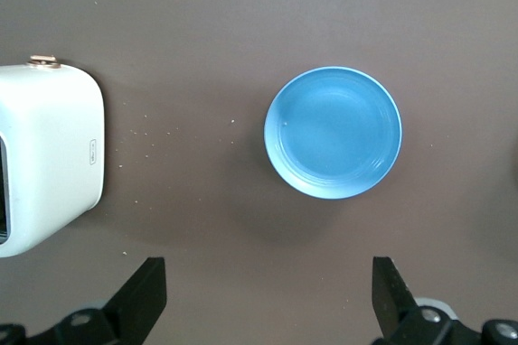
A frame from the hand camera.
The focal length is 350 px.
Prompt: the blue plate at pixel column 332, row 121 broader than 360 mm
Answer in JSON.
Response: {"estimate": false}

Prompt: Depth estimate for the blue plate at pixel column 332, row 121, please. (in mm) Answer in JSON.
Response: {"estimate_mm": 523}

